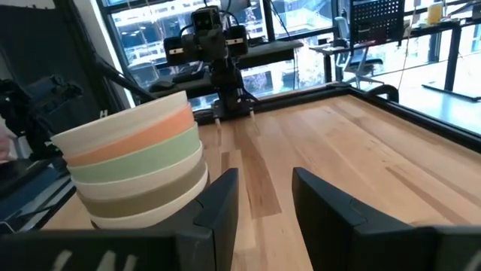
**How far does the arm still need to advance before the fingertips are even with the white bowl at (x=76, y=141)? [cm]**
10.8 centimetres

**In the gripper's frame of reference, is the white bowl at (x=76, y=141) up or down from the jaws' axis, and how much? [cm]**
2.7 centimetres down

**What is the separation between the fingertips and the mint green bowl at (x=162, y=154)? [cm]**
16.4 centimetres

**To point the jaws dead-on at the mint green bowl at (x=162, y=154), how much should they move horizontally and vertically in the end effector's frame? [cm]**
9.3 centimetres left, 4.8 centimetres down

